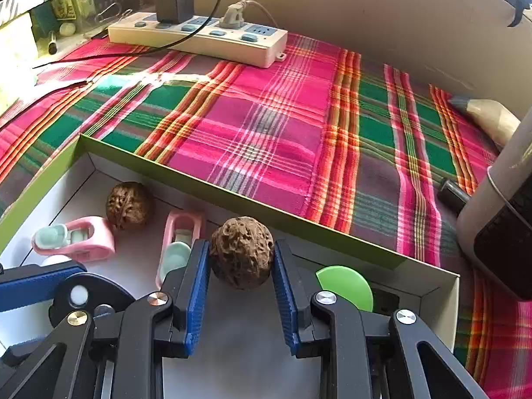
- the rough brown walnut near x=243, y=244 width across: 1.0 inches.
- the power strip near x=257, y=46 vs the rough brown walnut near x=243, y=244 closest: The rough brown walnut.
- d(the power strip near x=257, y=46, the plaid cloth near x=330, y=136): 5.2 inches.
